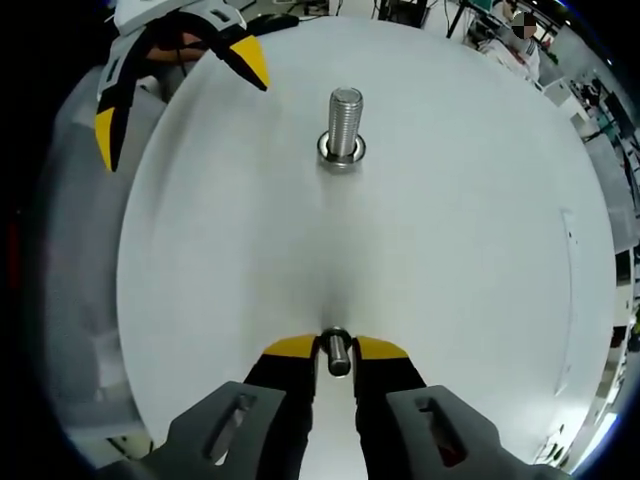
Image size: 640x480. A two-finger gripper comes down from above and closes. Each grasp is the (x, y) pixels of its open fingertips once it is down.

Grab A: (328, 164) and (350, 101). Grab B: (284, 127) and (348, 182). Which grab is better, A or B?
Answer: A

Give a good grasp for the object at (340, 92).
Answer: [[311, 127], [373, 134]]

